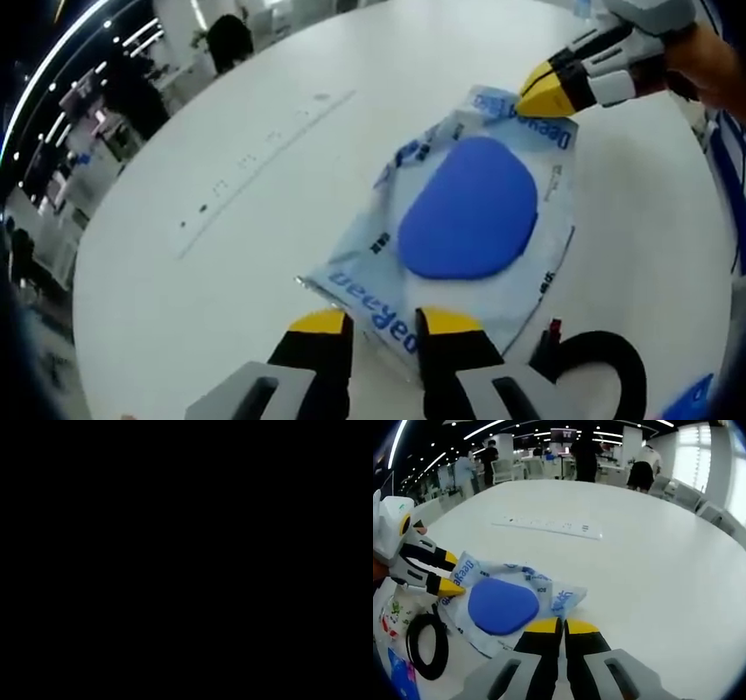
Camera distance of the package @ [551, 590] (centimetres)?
Roughly 15.5 cm.
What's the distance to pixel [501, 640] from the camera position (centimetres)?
Roughly 11.8 cm.
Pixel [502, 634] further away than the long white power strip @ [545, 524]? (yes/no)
No.
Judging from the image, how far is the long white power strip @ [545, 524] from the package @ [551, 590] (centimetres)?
Roughly 20.8 cm.
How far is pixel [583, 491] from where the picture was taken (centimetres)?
Roughly 54.7 cm.
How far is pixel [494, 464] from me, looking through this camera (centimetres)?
Roughly 193.2 cm.
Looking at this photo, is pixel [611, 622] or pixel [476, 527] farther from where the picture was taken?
Pixel [476, 527].
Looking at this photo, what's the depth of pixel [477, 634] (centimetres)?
Roughly 12.2 cm.
